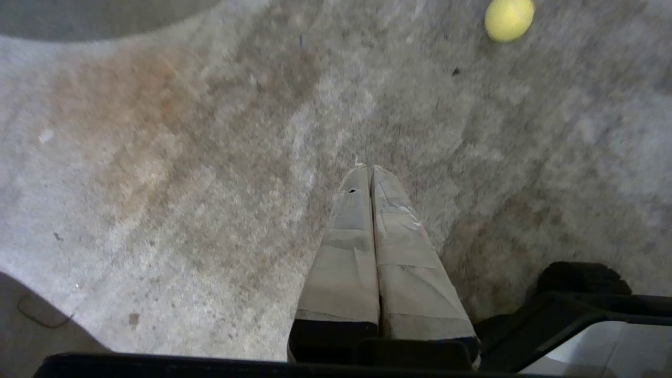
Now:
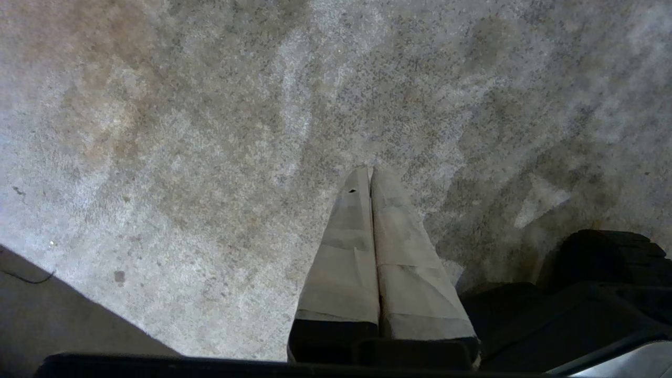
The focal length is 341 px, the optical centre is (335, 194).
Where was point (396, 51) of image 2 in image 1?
[383, 119]
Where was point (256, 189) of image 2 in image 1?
[267, 233]
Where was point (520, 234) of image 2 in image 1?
[500, 271]
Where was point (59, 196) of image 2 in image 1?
[93, 241]
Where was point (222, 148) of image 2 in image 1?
[240, 197]
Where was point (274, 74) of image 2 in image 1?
[287, 137]
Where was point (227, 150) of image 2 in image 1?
[244, 199]
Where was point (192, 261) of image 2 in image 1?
[204, 302]
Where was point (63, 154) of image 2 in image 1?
[104, 203]
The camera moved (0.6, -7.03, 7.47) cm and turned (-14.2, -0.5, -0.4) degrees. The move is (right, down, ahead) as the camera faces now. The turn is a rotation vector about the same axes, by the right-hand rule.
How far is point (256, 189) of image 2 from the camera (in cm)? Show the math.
Same point in image 1: (267, 233)
Lens distortion: small
Without the rotation = (267, 233) rotated by (14.2, 0.5, 0.4) degrees = (270, 148)
Shift in y = 148 - 189 = -41 px
Pixels from centre = 148 - 194 = -46 px
Depth = (focal length * move down - pixels from centre * move ahead) / shift = (341 * (-7.03) - (-46) * 7.47) / (-41) = (-2397.23 - (-343.62)) / (-41) = -2053.61 / (-41) = 50.1 cm
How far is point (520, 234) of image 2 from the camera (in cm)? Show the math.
Same point in image 1: (500, 271)
Lens distortion: small
Without the rotation = (500, 271) rotated by (14.2, 0.5, 0.4) degrees = (499, 186)
Shift in y = 186 - 234 = -48 px
Pixels from centre = 186 - 194 = -8 px
Depth = (focal length * move down - pixels from centre * move ahead) / shift = (341 * (-7.03) - (-8) * 7.47) / (-48) = (-2397.23 - (-59.76)) / (-48) = -2337.47 / (-48) = 48.7 cm
